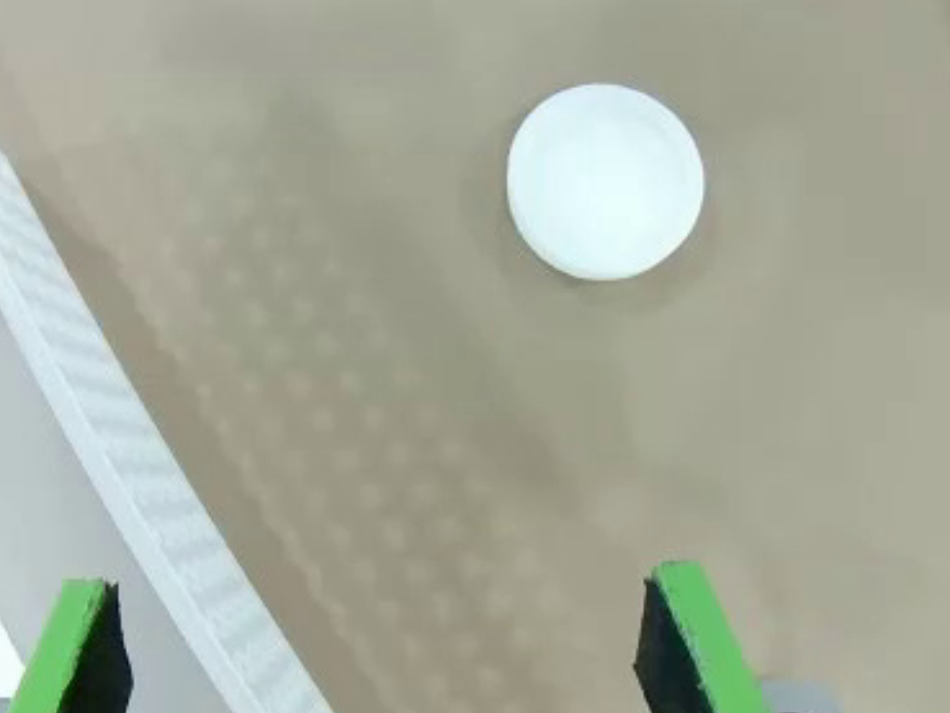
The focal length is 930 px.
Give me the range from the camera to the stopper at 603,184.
Depth: 24.7 centimeters.
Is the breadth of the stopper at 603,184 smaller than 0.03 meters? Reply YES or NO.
NO.
